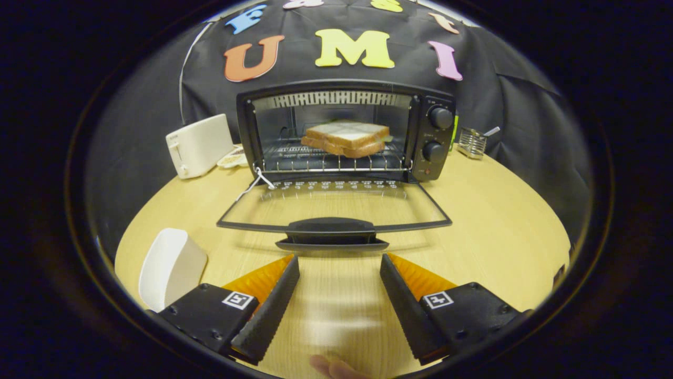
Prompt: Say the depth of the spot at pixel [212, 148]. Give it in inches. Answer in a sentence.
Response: The z-distance from the camera to the spot at pixel [212, 148] is 13.8 inches.

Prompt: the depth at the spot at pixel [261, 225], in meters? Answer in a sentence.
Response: Relative to the camera, the spot at pixel [261, 225] sits at a depth of 0.152 meters.

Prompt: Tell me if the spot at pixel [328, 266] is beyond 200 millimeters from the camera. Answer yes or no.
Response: No

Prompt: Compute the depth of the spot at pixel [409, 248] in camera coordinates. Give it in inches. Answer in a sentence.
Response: The distance from the camera to the spot at pixel [409, 248] is 6.9 inches.

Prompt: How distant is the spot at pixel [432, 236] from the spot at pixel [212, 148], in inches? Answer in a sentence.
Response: Taking depth into account, the spot at pixel [212, 148] and the spot at pixel [432, 236] are 21.3 inches apart.

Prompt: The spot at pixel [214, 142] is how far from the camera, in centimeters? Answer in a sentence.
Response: Measured from the camera, the spot at pixel [214, 142] is 35.6 centimeters away.

